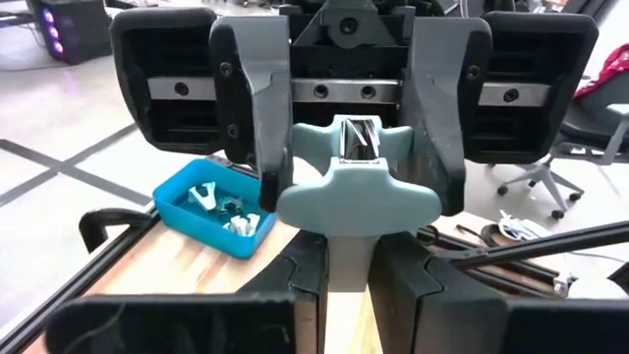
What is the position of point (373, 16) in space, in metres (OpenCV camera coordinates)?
(0.025, -0.070, 0.136)

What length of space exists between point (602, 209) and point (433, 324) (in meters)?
2.997

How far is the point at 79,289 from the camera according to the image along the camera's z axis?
417 millimetres

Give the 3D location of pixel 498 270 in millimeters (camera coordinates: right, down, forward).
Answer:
(328, 164, 568)

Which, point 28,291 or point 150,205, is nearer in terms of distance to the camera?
point 150,205

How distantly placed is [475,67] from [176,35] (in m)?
0.121

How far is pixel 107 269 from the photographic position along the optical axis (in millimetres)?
455

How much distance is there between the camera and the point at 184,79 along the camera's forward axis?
13.6 cm

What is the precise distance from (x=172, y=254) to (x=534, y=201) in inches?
95.59

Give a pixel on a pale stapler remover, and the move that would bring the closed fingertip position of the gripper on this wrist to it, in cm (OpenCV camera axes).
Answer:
(356,192), offset (-0.2, -1.6, -4.1)

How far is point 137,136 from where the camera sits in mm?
2122

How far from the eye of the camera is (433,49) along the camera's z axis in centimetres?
11.1

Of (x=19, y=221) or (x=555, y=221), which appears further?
(x=555, y=221)

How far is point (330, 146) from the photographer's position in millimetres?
87

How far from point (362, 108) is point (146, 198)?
1.834m

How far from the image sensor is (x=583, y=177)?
2.569 metres

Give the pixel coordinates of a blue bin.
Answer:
(177, 201)

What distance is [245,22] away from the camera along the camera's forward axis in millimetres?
115

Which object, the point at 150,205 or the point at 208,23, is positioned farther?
the point at 150,205
